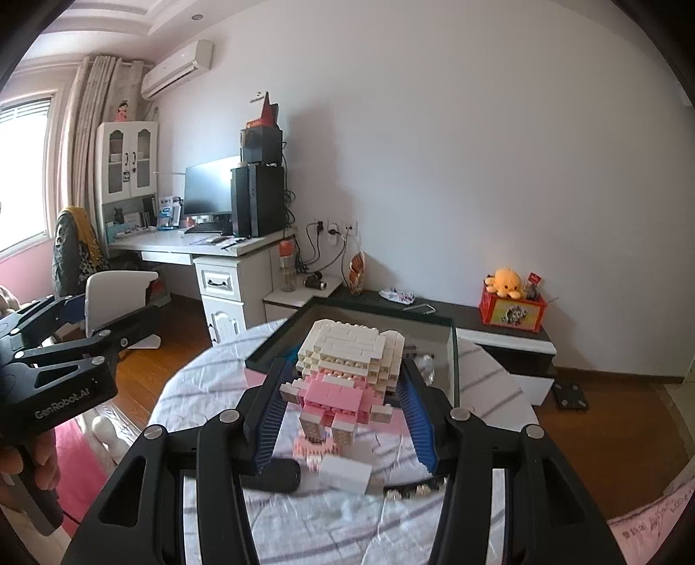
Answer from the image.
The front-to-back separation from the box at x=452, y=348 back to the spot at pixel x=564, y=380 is 81.9 cm.
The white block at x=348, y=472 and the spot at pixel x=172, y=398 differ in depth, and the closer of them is the white block at x=348, y=472.
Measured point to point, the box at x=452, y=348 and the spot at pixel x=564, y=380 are 156.1 cm apart.
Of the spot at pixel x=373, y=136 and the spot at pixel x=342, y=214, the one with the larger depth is the spot at pixel x=342, y=214.
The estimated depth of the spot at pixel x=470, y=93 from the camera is 94.7 cm.
